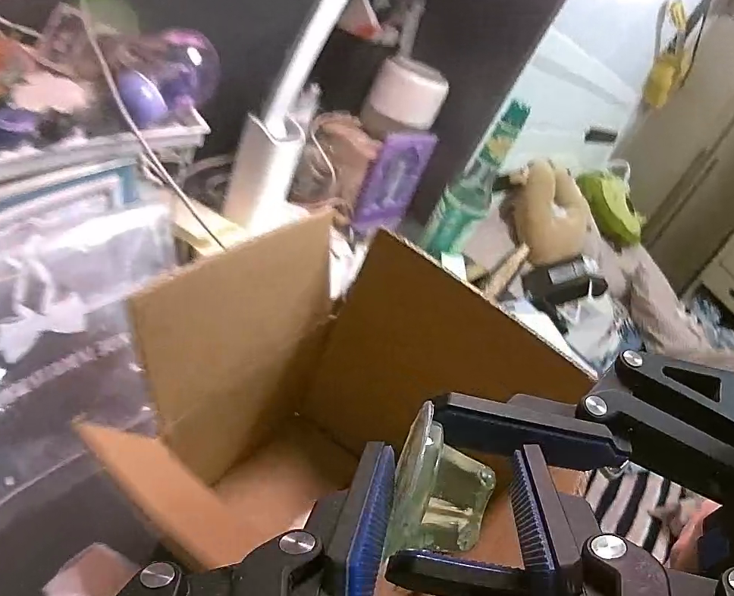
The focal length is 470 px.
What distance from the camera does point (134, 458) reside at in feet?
0.464

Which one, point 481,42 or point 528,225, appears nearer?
point 481,42

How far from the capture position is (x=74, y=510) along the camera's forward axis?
0.239 meters

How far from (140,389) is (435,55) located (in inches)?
20.78

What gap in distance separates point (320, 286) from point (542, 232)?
84.5 cm

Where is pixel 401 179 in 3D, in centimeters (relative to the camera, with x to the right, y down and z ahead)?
(4.1, -15.1, 58.1)

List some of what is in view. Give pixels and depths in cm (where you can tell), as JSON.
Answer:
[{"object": "clear capsule", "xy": [440, 493]}, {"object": "box", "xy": [265, 352], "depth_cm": 25.8}]

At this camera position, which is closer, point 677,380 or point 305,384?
point 677,380

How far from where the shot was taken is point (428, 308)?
0.888 feet

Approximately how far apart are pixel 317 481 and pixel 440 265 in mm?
176

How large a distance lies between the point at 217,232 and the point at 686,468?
0.413 metres

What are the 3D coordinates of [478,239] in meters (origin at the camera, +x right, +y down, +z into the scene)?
(0.216, -0.116, 0.890)

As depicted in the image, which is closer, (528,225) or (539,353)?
(539,353)

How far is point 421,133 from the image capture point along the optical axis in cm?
55.9

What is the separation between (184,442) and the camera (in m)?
0.220

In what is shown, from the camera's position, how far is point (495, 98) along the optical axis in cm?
53.6

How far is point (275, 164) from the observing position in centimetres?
42.9

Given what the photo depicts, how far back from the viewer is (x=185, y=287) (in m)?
0.187
